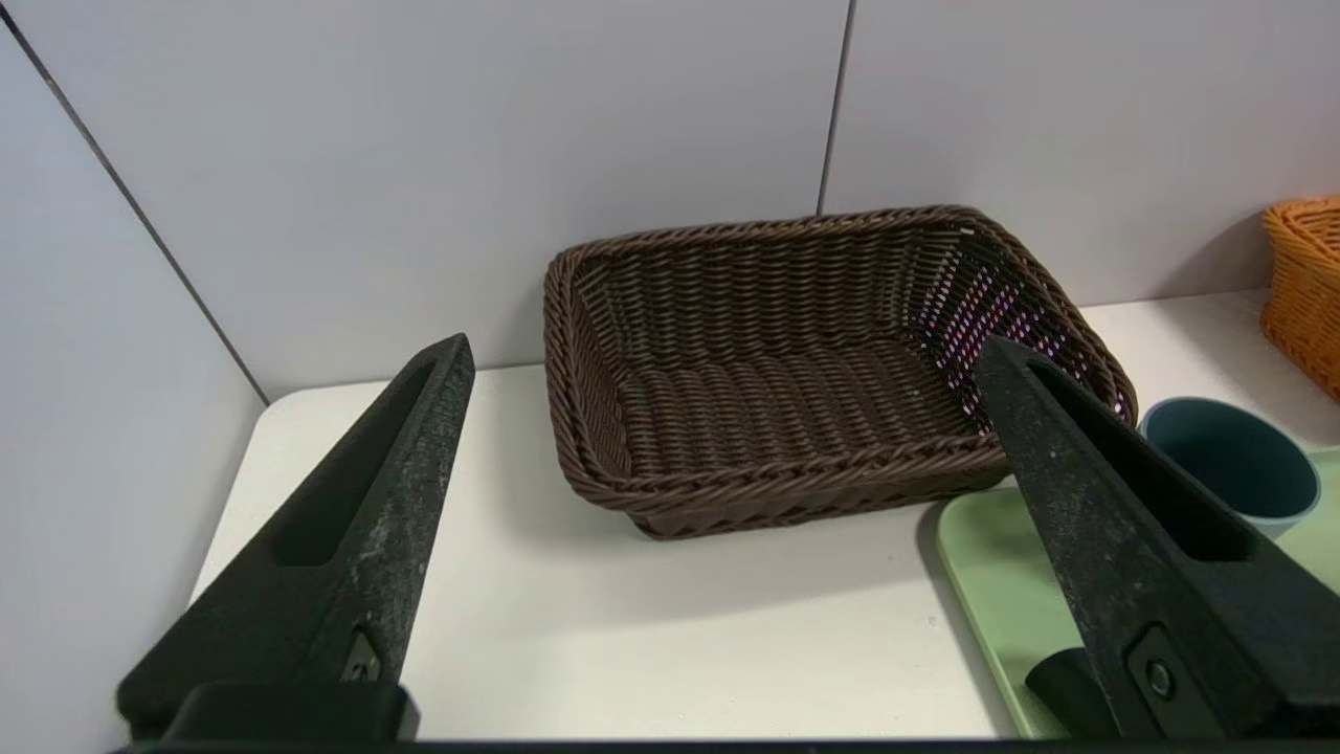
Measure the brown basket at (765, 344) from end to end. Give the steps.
Actual span ≈ 29.8 cm
Edge pixels: (550, 399), (1093, 333)
Span in the image = √((1093 - 550)² + (399 - 333)²) = 547 px
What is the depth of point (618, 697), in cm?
33.9
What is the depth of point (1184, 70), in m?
0.403
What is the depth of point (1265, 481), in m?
0.320
